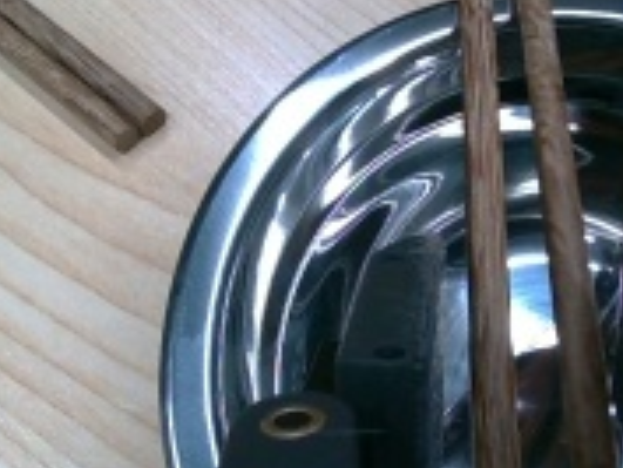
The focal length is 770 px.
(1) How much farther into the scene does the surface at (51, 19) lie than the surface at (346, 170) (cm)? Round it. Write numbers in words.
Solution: seven centimetres
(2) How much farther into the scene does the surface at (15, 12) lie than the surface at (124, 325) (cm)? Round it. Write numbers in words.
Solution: three centimetres
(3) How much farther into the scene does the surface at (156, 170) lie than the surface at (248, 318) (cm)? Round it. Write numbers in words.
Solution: six centimetres
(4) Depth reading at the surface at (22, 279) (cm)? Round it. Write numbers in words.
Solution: eighteen centimetres
